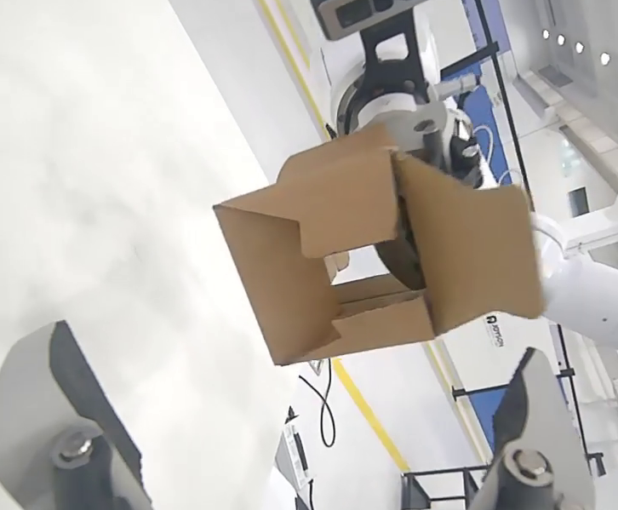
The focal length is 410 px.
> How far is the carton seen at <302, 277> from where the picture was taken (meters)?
Maybe 0.19 m.
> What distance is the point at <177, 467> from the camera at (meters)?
Approximately 0.36 m.
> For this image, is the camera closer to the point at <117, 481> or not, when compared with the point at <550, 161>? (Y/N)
Y
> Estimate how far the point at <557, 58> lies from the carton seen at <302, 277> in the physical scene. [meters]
The distance is about 7.67 m.
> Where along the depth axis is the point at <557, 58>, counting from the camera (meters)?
Estimated at 6.31 m.
